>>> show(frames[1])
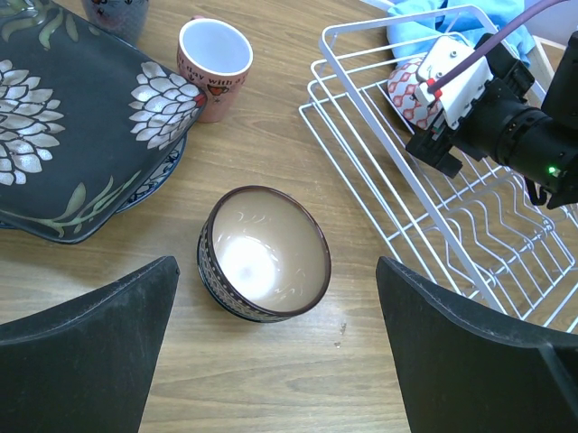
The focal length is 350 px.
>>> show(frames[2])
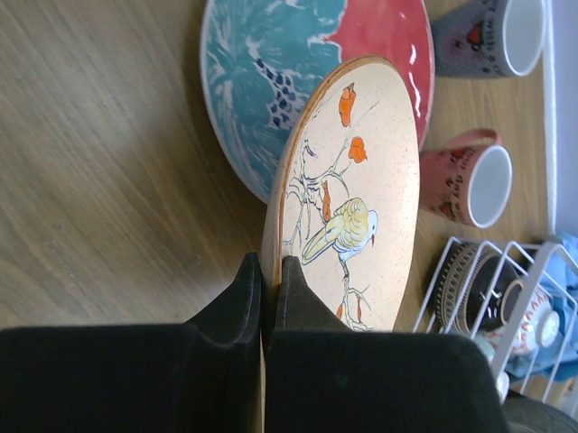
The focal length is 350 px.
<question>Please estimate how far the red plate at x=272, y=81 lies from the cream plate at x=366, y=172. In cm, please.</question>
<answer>9.4</answer>
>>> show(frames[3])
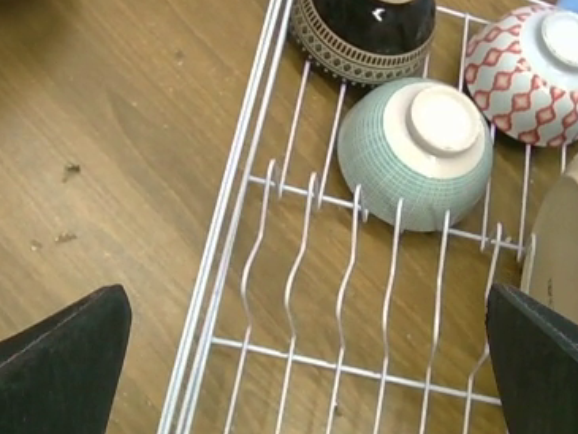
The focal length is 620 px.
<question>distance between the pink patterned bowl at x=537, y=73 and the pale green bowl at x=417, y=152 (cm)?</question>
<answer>12.2</answer>
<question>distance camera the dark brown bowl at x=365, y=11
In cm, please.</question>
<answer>41.2</answer>
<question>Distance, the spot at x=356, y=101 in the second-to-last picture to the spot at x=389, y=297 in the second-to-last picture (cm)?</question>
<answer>14.8</answer>
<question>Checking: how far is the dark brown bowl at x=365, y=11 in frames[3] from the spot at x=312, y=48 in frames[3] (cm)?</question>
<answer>4.6</answer>
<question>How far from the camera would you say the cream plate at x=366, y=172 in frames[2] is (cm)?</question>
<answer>21.2</answer>
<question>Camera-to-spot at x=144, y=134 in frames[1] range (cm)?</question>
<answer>30.4</answer>
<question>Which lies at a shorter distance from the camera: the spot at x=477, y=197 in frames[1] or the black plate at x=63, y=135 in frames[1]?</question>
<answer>black plate at x=63, y=135 in frames[1]</answer>
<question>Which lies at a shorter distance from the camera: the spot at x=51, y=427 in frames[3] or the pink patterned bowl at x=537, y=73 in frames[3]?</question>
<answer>spot at x=51, y=427 in frames[3]</answer>
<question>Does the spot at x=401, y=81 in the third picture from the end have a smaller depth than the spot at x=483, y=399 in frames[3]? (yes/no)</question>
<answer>No</answer>
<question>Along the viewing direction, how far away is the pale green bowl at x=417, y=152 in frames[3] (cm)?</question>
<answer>38.7</answer>
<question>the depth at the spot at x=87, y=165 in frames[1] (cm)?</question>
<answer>27.5</answer>
